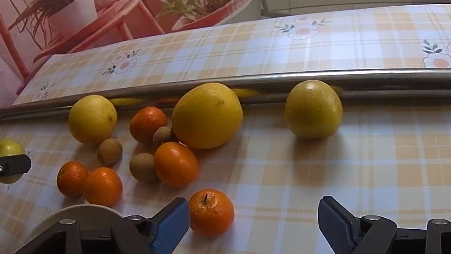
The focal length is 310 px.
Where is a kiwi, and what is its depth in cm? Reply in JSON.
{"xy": [142, 168], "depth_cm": 26.1}
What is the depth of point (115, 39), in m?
0.801
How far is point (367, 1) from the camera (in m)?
1.260
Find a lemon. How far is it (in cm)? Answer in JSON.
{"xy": [206, 116], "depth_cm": 24.6}
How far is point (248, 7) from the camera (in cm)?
117.3
